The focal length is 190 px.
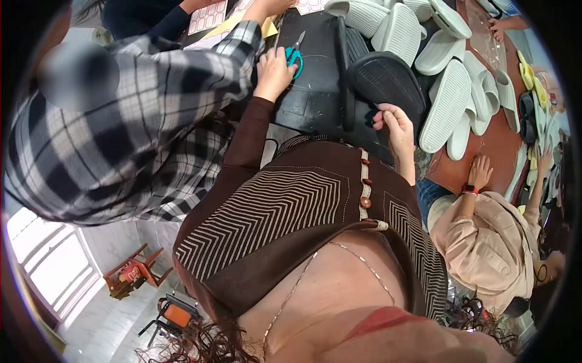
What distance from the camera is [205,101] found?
21.8 centimetres

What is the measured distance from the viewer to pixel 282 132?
1304mm

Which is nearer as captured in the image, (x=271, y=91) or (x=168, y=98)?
(x=168, y=98)

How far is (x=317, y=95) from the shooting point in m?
0.437

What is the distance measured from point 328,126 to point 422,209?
61.5 centimetres

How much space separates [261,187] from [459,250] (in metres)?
0.581

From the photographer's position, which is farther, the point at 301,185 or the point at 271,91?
the point at 271,91

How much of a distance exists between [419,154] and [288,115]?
39.4 centimetres

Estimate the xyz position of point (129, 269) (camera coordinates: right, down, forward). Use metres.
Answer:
(-2.183, 1.155, 1.596)

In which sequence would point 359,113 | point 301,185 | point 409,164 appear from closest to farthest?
point 301,185, point 409,164, point 359,113

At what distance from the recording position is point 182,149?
0.332 meters

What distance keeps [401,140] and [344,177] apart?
0.197 metres

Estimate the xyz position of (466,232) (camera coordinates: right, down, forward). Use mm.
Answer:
(506, 141, 342)

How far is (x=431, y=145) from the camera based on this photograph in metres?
0.408

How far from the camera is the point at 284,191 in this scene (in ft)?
0.675

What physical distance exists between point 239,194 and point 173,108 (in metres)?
0.123

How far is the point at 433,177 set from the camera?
18.41 inches

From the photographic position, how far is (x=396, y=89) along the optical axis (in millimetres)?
303

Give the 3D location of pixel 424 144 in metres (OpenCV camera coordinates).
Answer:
(0.369, -0.109, 0.413)

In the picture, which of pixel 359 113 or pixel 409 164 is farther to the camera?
pixel 359 113

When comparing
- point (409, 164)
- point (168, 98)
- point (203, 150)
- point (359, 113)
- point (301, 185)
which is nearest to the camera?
point (168, 98)

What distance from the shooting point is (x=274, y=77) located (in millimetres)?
334

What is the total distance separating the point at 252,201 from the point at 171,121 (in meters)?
0.127
